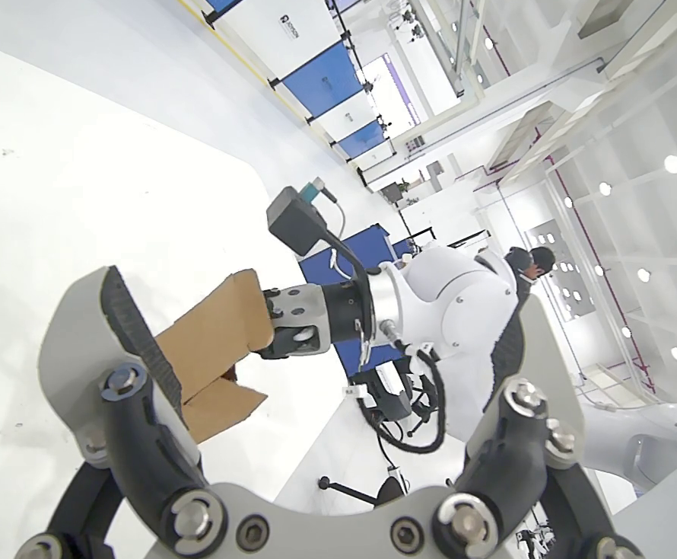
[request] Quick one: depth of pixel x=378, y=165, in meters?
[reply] approximately 7.01m
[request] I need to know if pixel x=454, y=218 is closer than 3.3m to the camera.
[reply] no
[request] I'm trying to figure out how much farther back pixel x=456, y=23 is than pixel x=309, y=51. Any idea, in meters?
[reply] approximately 2.15m
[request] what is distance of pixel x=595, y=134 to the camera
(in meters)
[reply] approximately 5.97m
